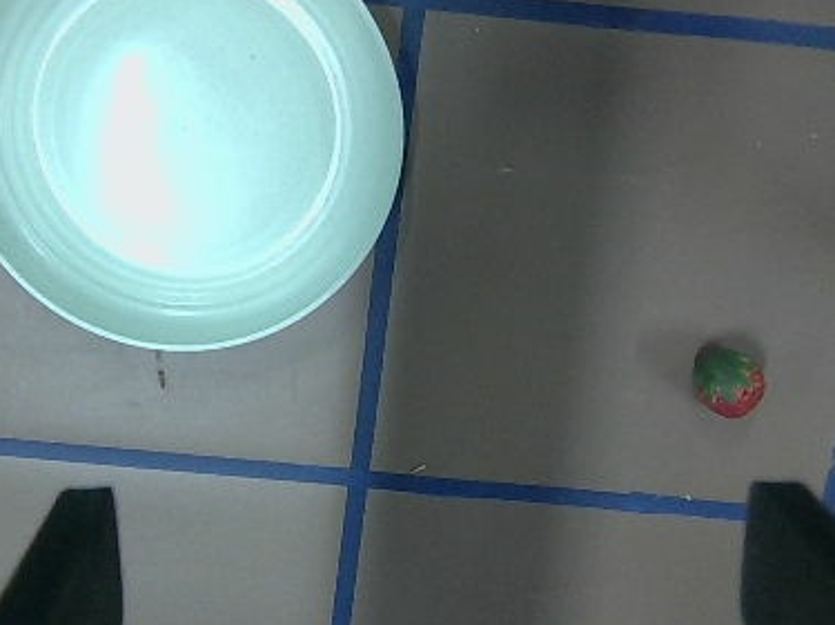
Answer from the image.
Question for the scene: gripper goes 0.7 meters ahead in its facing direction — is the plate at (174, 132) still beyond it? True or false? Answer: false
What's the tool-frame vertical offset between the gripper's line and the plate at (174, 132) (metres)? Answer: up 0.030 meters
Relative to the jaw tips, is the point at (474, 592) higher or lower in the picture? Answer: lower
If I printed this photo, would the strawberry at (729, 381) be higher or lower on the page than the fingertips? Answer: higher
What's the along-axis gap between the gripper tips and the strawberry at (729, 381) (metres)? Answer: 0.308 meters
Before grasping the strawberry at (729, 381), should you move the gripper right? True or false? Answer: true
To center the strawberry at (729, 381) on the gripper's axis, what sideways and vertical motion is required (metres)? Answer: right 0.152 meters, down 0.082 meters
